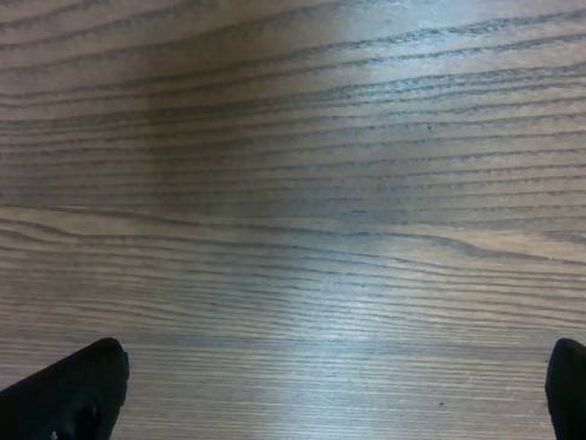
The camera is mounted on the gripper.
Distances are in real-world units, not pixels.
Q: How long would a straight line from the spot at pixel (93, 386) to the spot at pixel (205, 143) be?
A: 4.5 inches.
Q: How long would a straight line from the spot at pixel (426, 240) to the spot at pixel (573, 213) be?
A: 2.8 inches.
Q: How long would a straight line from the spot at pixel (335, 36) to the spot at pixel (379, 199) be?
A: 2.9 inches.
Q: From the camera's point of view, which is nearer: the spot at pixel (379, 199) or the spot at pixel (335, 36)?
A: The spot at pixel (335, 36).
Q: From the camera's point of view, is the spot at pixel (358, 418) or the spot at pixel (93, 386) farther away?
A: The spot at pixel (358, 418).
Q: Estimate depth: the spot at pixel (426, 240).
A: 7.5 inches.
